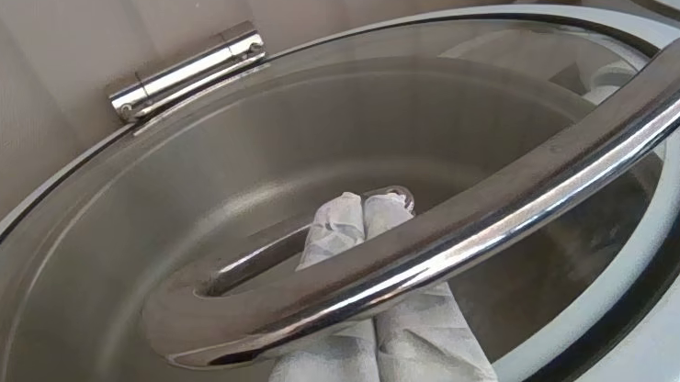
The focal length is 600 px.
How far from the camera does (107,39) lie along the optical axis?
1.328ft

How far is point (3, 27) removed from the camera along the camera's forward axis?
1.202 ft

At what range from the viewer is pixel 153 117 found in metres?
0.409

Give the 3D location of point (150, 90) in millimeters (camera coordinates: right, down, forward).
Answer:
(-132, -69, 415)

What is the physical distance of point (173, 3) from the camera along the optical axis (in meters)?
0.420

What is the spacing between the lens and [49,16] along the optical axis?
37.9cm

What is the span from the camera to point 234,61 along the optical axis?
17.14 inches

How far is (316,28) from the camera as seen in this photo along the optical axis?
49.1cm

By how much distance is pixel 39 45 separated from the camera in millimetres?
382

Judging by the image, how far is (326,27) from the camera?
495 millimetres
